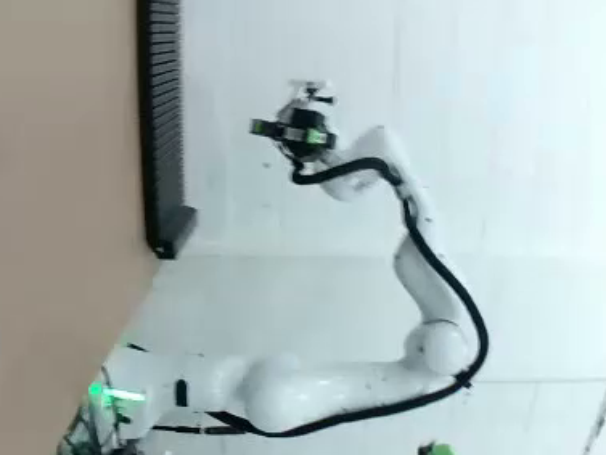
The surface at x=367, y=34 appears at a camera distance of 1.90 metres.
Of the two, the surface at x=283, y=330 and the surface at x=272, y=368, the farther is the surface at x=283, y=330.
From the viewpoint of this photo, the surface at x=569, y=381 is 2.23 metres away.
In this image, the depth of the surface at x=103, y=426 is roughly 1.00 metres.
